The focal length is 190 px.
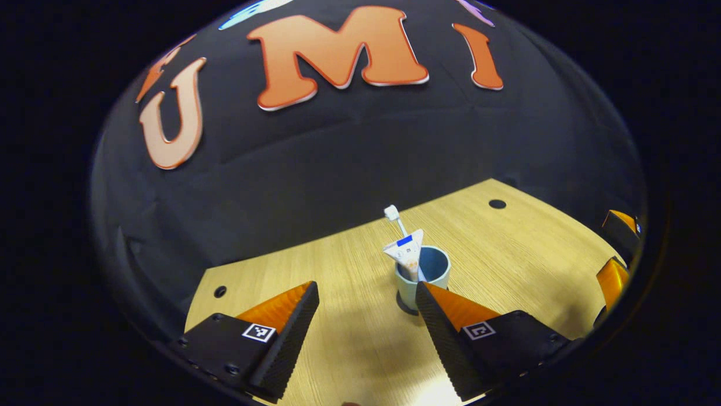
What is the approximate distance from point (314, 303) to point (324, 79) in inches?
13.36

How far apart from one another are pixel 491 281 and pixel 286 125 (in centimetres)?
48.1

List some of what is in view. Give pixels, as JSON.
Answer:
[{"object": "dark round coaster", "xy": [401, 304]}, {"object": "white toothpaste tube", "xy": [407, 253]}, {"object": "pale green cup", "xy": [422, 274]}, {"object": "white toothbrush", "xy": [394, 215]}, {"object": "wooden desk", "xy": [513, 252]}]

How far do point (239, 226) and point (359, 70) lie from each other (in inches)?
16.49

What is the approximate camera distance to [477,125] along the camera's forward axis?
325 millimetres

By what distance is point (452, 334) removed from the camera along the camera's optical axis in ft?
0.202

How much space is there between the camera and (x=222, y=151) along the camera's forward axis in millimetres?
250

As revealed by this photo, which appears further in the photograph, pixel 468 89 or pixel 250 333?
pixel 468 89

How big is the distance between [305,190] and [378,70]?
27.7 cm

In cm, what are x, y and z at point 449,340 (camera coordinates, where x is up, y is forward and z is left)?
(-7.8, 6.1, -4.5)

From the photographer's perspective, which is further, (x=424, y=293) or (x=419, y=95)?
(x=419, y=95)

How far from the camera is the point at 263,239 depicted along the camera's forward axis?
0.373 metres

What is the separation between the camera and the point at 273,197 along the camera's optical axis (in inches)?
12.85

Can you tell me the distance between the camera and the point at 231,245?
1.200ft

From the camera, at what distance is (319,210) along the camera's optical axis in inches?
14.30

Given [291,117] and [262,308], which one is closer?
[262,308]

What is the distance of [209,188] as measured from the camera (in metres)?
0.280

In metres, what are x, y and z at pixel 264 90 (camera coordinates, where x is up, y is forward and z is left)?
(0.203, 0.215, 0.151)
